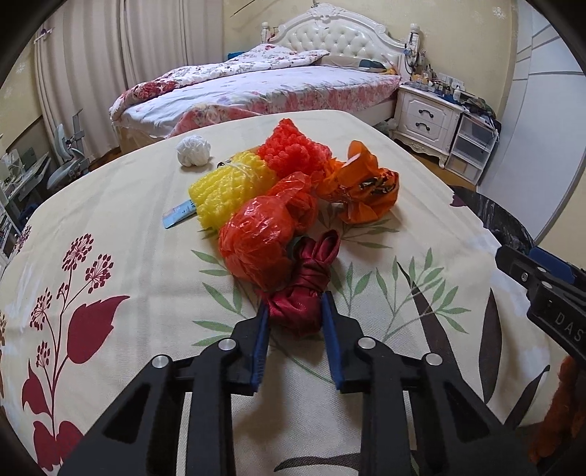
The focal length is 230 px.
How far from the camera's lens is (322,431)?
8.5 centimetres

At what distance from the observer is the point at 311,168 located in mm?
146

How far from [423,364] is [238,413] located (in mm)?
93

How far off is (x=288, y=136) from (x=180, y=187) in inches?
5.52

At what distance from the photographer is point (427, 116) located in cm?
129.9

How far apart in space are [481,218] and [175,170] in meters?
0.529

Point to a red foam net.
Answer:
(293, 150)

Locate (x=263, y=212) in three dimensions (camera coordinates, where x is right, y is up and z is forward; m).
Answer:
(-0.017, 0.017, 0.116)

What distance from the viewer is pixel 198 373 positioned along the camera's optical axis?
6.1 centimetres

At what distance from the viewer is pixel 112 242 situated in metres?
0.169

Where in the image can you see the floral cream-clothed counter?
[110, 205]

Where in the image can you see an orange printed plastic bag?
[366,190]

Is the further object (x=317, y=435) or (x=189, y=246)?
(x=189, y=246)

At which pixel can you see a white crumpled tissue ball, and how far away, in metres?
[193,150], 0.227 metres

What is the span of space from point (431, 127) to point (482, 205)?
1.475 meters

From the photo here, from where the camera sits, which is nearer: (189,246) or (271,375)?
(271,375)

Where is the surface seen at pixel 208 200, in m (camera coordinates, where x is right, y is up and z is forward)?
(-0.058, 0.030, 0.140)

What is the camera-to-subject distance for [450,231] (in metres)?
0.172

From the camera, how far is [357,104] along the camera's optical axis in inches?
40.39

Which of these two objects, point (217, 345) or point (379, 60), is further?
point (379, 60)

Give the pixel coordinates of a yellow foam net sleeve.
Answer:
[227, 190]

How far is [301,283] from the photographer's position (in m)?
0.121

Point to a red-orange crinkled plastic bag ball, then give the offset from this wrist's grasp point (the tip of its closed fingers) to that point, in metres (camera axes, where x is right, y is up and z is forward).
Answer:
(262, 238), offset (-0.016, 0.039, -0.020)
